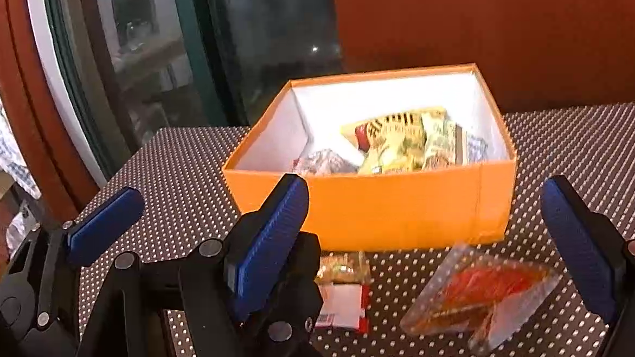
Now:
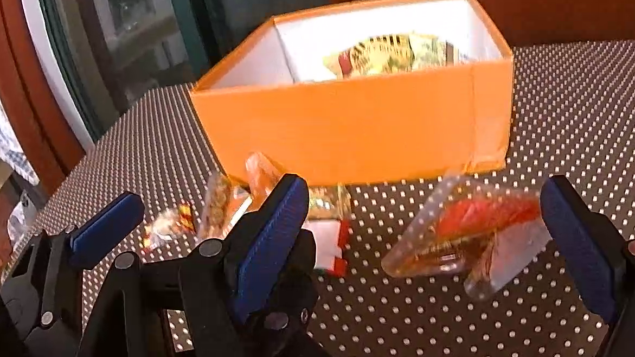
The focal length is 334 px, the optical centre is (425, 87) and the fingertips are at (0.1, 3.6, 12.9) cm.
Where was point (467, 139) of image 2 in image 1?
[472, 220]
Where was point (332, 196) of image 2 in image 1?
[353, 262]
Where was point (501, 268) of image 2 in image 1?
[498, 330]
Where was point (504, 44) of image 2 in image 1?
[507, 134]
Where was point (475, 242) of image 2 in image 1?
[478, 310]
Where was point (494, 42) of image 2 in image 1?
[499, 131]
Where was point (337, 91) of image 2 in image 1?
[358, 184]
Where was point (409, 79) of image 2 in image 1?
[424, 177]
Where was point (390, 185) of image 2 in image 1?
[404, 253]
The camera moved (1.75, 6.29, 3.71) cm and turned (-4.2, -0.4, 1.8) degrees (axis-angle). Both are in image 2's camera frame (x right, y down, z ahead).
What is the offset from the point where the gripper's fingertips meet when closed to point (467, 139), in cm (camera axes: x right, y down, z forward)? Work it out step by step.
Same point in image 1: (472, 220)
Lens distortion: too large to triangulate
Depth ~ 28.5 cm
Right of the camera = (x - centre x) * depth / focal length = (467 - 425) * 28.5 / 334 = 3.6 cm
Down from the camera = (y - centre y) * depth / focal length = (139 - 87) * 28.5 / 334 = 4.4 cm
From the fingertips = (right, down, depth) - fingertips = (3.6, 4.4, 28.5) - (0.1, 3.6, 12.9) = (3.5, 0.8, 15.6) cm
If I closed now, would that point be between the fingertips? no
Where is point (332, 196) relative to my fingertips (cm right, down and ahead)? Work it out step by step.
Same point in image 1: (353, 262)
Lens distortion: too large to triangulate
Depth ~ 27.9 cm
Right of the camera ~ -8.3 cm
Down from the camera ~ 9.8 cm
From the fingertips = (right, down, depth) - fingertips = (-8.3, 9.8, 27.9) - (0.1, 3.6, 12.9) = (-8.4, 6.2, 15.0) cm
If I closed now, would that point be between the fingertips? no
